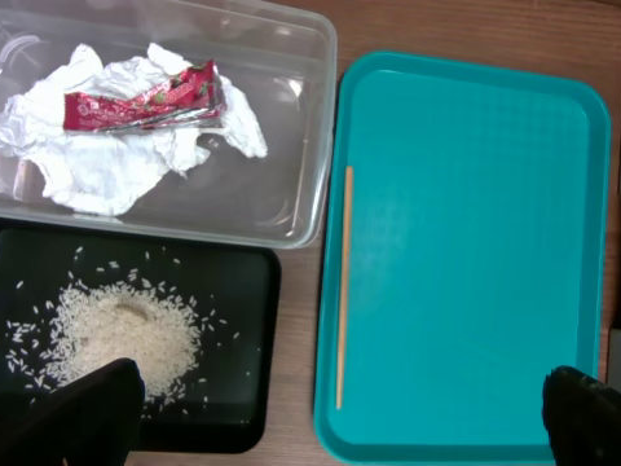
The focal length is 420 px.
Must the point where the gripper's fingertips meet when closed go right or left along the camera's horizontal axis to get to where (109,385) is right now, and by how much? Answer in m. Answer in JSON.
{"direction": "left", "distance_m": 0.047}

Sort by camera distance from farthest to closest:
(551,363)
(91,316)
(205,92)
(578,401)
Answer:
(551,363) → (91,316) → (205,92) → (578,401)

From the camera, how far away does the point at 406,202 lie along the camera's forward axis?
0.43m

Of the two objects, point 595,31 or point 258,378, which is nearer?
point 258,378

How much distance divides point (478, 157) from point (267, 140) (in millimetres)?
224

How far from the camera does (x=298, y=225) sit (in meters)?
0.42

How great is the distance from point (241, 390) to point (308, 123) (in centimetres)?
27.0

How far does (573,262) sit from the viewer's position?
442 millimetres

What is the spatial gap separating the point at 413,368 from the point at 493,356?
90 millimetres

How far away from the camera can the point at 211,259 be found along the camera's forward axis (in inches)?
16.33

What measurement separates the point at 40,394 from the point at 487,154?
49.4cm

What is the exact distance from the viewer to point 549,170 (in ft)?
1.46

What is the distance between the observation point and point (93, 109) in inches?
14.34

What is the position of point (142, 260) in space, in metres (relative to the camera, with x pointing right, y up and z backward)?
(-0.157, -0.026, -0.410)

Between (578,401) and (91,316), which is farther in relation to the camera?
(91,316)

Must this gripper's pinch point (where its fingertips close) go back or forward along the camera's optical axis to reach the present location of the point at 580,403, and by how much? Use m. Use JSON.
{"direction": "back", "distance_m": 0.018}

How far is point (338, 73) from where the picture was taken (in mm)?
433

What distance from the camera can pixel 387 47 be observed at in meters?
0.44

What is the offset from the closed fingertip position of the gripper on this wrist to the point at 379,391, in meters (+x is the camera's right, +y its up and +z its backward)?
(0.064, -0.127, -0.327)

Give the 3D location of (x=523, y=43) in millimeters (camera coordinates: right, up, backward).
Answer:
(239, 213, -450)

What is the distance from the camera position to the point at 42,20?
404 mm

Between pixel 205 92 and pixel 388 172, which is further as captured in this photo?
pixel 388 172

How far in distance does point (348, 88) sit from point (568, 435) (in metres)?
0.40

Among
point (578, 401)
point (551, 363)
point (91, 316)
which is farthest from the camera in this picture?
point (551, 363)

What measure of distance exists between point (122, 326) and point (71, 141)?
0.564ft

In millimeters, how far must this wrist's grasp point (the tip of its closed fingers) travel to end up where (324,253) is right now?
331

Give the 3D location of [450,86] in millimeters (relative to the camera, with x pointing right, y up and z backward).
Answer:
(151, 158, -440)
